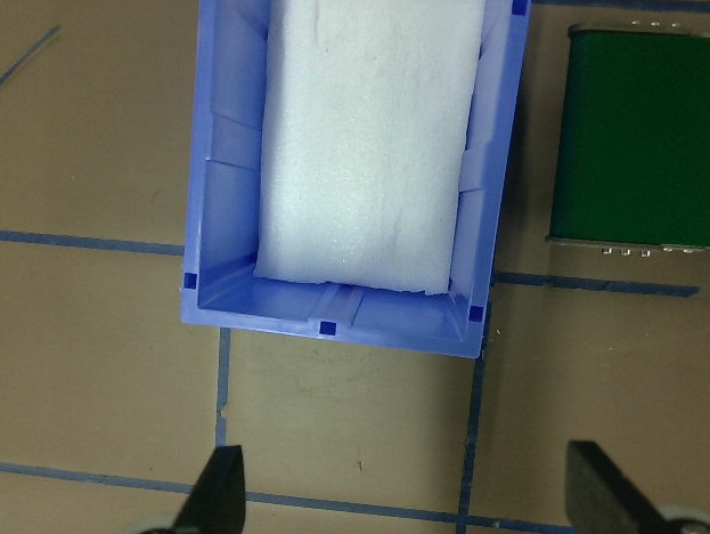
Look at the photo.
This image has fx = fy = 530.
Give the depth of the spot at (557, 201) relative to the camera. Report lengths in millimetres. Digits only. 399
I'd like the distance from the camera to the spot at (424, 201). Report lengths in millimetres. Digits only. 439
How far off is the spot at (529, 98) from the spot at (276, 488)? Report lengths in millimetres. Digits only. 432
